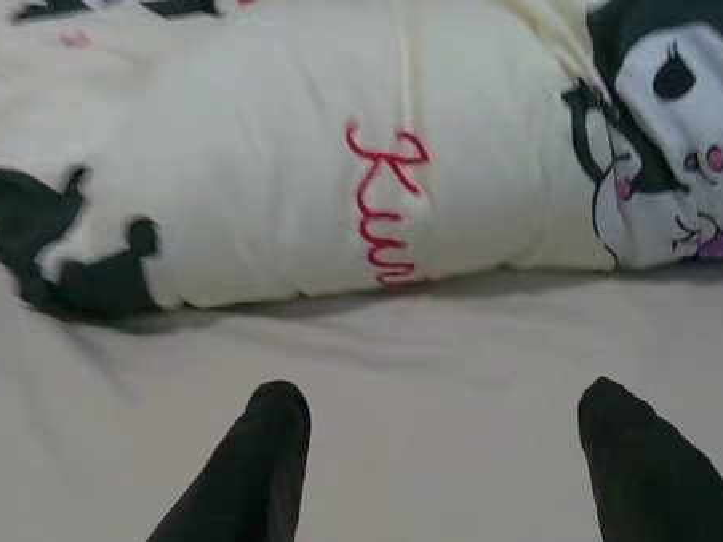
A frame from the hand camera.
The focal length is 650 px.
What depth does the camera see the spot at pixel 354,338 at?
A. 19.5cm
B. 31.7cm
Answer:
B. 31.7cm
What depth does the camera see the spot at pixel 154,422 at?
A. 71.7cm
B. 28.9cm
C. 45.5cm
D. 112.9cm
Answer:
B. 28.9cm
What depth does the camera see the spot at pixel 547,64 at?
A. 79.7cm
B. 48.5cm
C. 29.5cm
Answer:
C. 29.5cm
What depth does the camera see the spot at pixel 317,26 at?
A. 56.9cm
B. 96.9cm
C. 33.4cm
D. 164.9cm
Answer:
C. 33.4cm
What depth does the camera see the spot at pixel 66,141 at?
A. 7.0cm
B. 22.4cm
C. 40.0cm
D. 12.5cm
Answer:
C. 40.0cm
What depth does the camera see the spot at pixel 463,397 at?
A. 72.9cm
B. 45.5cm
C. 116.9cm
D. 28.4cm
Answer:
D. 28.4cm
